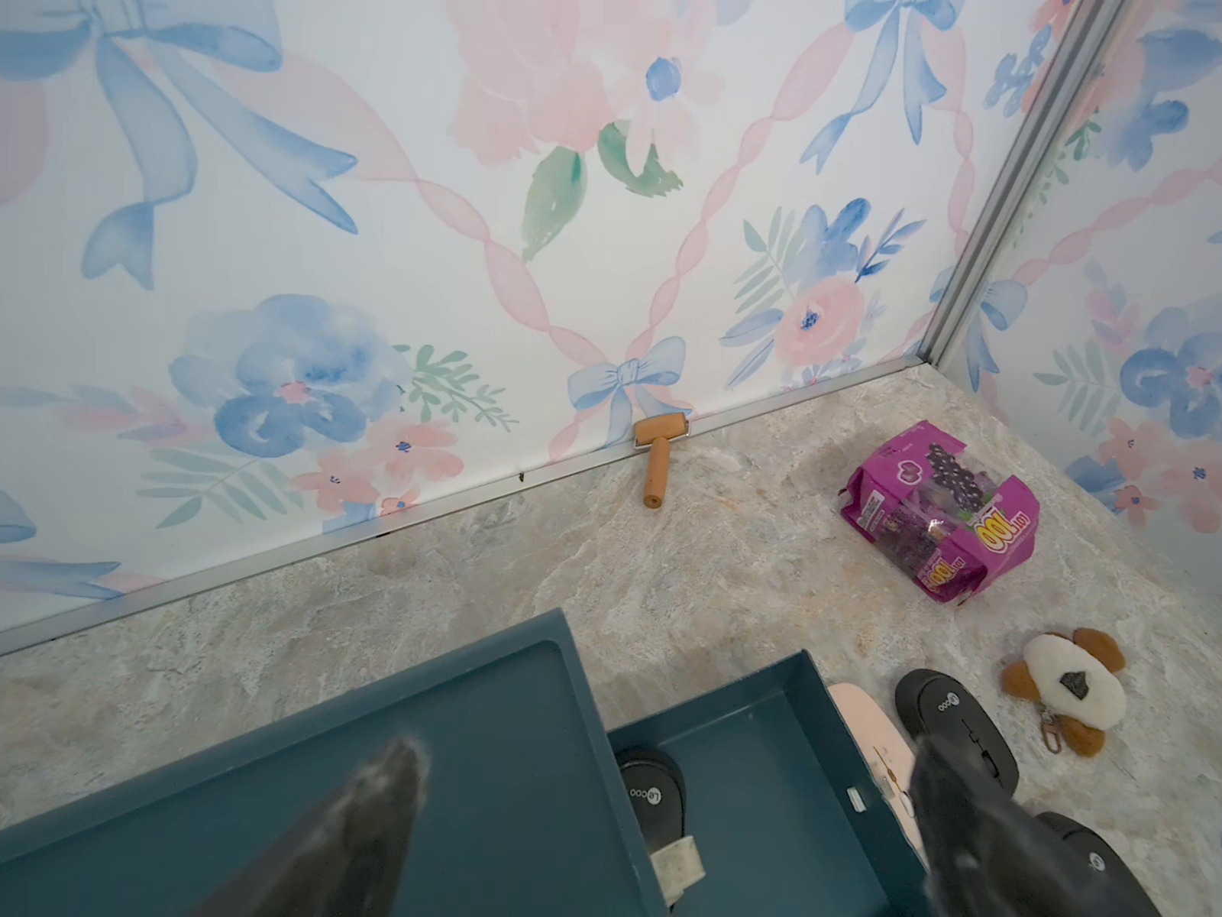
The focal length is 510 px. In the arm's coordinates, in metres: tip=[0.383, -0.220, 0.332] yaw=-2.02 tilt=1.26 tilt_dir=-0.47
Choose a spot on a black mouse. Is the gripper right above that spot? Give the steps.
Black mouse: at (940, 708)
Spot straight below the gripper: (648, 866)
Error right in the image ≈ 0.231 m
Error up in the image ≈ 0.125 m
Image right, in the arm's axes = (cos(yaw), sin(yaw)) = (cos(-2.02), sin(-2.02)) = (-0.434, -0.901)
Image up, in the arm's axes = (-sin(yaw), cos(yaw)) = (0.901, -0.434)
Move = error right * image right + error up * image up = 0.231 * (-0.434, -0.901) + 0.125 * (0.901, -0.434) = (0.012, -0.262) m
New position = tip + move = (0.383, -0.220) + (0.012, -0.262) = (0.395, -0.482) m
Distance to move = sqrt(0.012^2 + (-0.262)^2) = 0.262 m
Lined up (within 0.02 m)? 0.262 >= 0.02, so no
